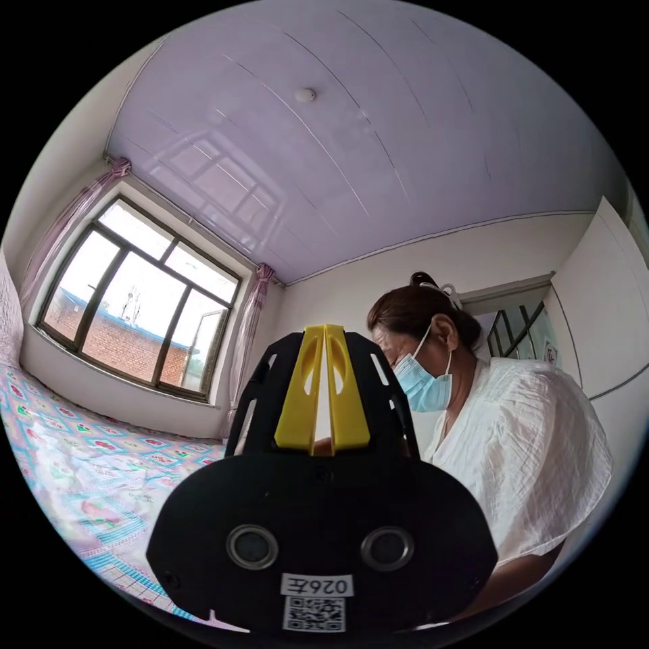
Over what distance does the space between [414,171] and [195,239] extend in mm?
2834

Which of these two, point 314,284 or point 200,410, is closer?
point 200,410

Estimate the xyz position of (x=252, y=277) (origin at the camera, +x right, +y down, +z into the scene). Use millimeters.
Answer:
(-1171, -804, 2734)

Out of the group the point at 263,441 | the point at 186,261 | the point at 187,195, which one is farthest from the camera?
the point at 186,261

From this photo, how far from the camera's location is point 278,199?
175.5 centimetres

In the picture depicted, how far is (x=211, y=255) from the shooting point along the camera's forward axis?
2.427 meters

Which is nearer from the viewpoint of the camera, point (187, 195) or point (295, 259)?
point (187, 195)

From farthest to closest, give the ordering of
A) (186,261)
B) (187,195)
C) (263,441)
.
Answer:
(186,261) > (187,195) > (263,441)

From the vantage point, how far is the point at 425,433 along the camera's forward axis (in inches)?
54.14

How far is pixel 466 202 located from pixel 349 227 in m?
1.400

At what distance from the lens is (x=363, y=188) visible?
62.67 inches

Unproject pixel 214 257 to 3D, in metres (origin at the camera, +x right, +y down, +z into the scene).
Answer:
(-1.730, -1.091, 2.479)

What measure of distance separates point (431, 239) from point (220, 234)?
2.820 meters

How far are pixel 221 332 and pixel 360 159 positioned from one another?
8.764 ft

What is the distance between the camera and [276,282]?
3.016m

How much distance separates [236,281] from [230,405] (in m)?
1.877

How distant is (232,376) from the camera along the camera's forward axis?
2.226 metres

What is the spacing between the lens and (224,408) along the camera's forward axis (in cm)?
209.7

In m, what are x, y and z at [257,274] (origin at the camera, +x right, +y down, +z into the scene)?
(-1.095, -0.850, 2.763)

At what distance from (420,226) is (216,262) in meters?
2.860

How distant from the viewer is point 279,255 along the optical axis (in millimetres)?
2582

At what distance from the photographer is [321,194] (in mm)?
1690

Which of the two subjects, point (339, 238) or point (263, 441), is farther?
point (339, 238)
